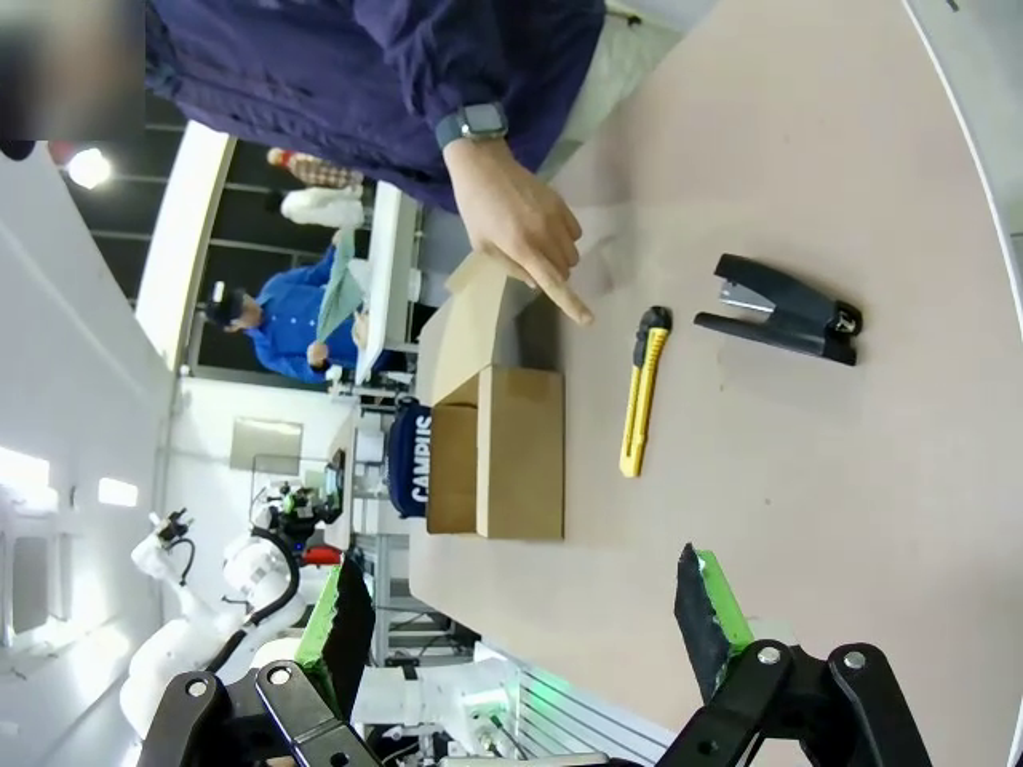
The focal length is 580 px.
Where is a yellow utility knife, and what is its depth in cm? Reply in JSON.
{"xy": [643, 390], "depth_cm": 47.9}
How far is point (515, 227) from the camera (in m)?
0.467
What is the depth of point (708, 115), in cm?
42.6
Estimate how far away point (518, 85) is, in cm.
66.6
